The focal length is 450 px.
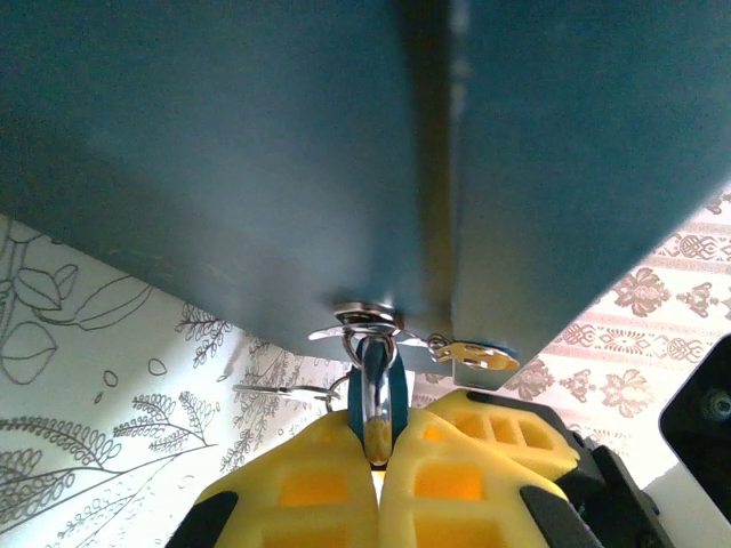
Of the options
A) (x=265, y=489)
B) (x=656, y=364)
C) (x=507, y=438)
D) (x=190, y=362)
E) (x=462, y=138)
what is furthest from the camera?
(x=656, y=364)

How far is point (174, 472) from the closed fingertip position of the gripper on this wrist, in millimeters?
55

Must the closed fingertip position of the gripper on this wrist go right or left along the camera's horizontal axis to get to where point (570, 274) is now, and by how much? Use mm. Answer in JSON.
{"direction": "right", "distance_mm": 25}

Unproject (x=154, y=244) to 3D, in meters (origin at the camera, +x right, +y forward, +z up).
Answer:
(-0.033, 0.069, 0.005)

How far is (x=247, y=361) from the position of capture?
14.0 cm

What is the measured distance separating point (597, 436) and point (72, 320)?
688mm

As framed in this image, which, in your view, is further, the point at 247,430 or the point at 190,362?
the point at 247,430

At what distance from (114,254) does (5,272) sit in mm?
15

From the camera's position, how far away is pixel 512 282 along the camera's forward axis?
0.06m

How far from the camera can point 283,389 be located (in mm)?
168

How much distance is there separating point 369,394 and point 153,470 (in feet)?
0.20

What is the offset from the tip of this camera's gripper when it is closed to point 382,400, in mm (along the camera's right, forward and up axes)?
(0, -14, 12)

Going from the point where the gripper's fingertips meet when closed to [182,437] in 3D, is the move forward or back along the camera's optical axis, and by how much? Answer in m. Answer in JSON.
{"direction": "forward", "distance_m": 0.018}

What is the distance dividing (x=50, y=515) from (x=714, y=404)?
6.48 inches

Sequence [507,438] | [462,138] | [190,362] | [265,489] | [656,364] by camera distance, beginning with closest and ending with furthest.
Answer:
[462,138] → [265,489] → [190,362] → [507,438] → [656,364]

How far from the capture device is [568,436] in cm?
15.2

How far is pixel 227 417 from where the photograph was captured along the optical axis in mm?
133

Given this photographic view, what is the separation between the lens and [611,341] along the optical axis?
61.6 centimetres

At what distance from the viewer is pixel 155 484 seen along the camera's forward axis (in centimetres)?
10.4

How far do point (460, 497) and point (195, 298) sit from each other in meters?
0.07

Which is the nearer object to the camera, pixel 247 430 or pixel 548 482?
pixel 548 482

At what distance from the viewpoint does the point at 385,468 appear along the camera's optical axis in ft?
0.23

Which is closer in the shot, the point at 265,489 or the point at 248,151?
the point at 248,151

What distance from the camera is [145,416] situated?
0.10 m

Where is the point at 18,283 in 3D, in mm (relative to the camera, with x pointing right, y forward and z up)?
(-53, 66, -1)

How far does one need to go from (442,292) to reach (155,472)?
8.1cm

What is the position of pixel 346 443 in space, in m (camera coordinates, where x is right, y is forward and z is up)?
(-0.004, 0.078, -0.030)
